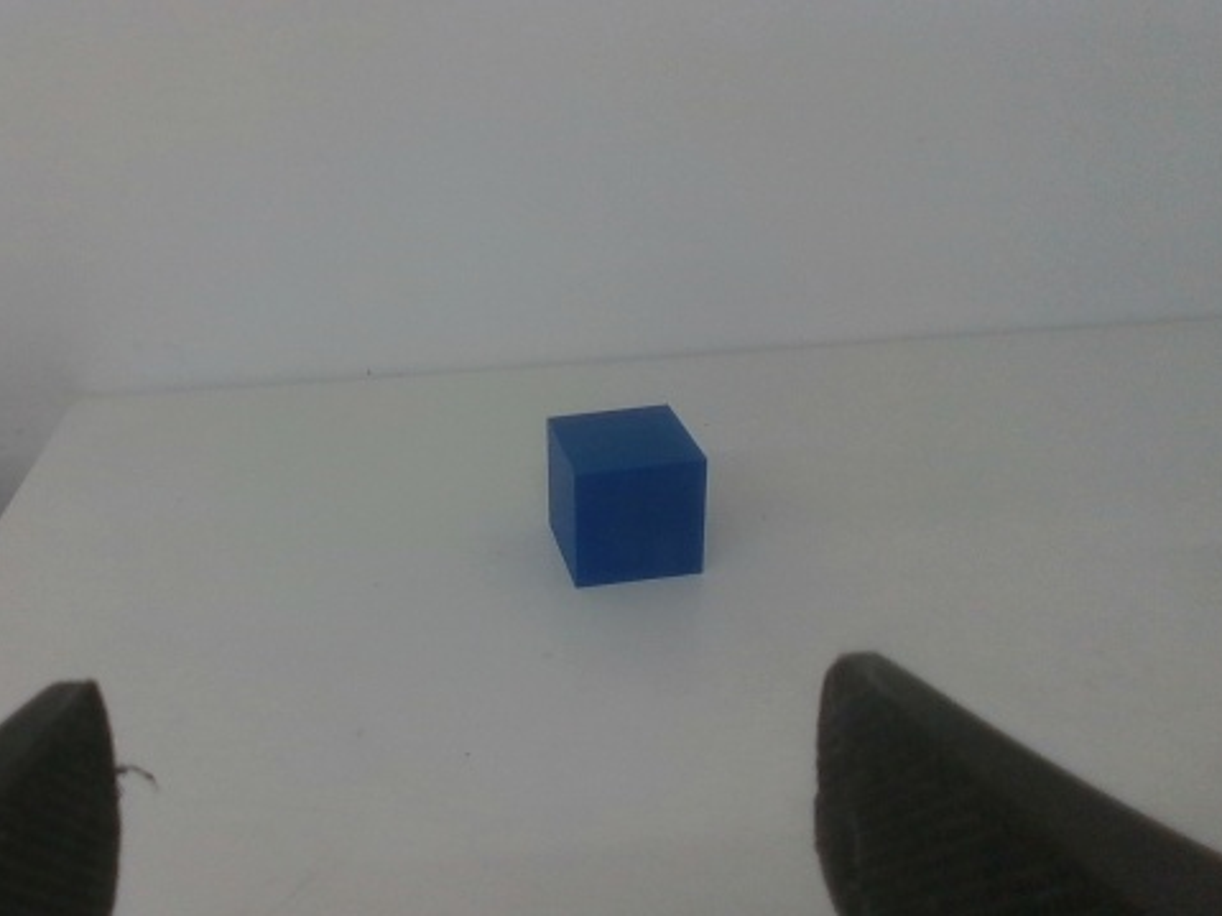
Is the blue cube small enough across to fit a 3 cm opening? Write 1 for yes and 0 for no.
0
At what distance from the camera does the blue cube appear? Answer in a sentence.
It's roughly 42.5 cm from the lens.
